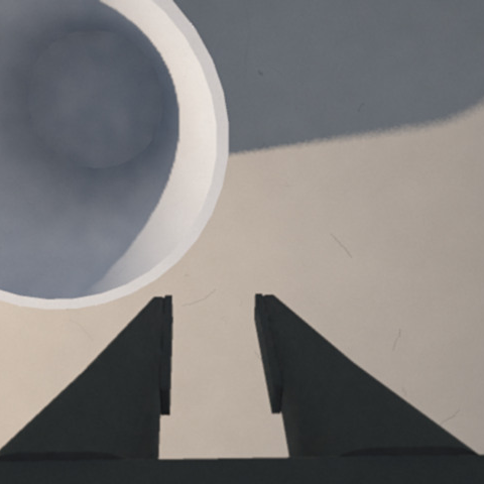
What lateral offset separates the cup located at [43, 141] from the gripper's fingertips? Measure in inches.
2.6 to the left
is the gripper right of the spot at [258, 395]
Nope.
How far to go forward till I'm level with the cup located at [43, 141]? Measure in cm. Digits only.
14.1
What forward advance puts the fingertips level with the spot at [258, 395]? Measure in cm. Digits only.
12.9
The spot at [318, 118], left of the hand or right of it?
right
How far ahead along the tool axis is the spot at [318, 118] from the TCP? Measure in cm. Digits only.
15.0
